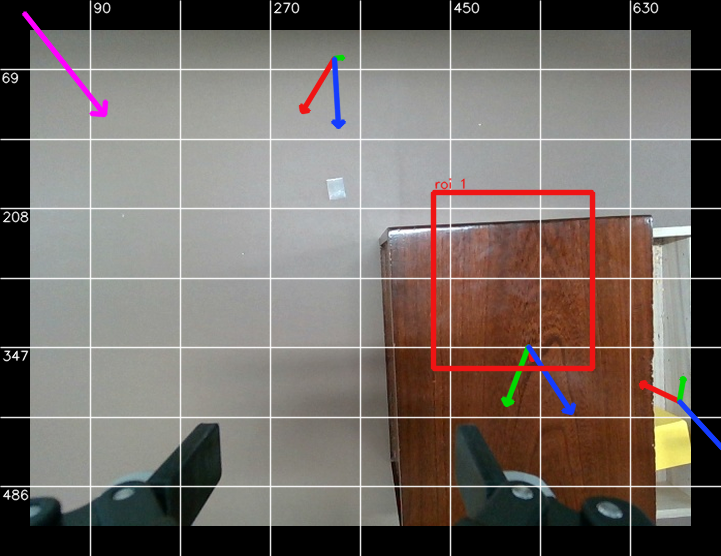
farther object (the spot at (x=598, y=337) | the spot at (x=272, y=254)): spot at (x=272, y=254)
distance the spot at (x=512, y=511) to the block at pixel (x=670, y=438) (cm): 46.8
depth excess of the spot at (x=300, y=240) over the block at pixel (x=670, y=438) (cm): 15.1
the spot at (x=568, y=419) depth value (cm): 39.3
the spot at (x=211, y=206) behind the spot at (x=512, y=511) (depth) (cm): 48.5
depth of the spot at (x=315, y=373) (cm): 59.8
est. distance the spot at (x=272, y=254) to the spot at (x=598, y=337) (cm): 42.4
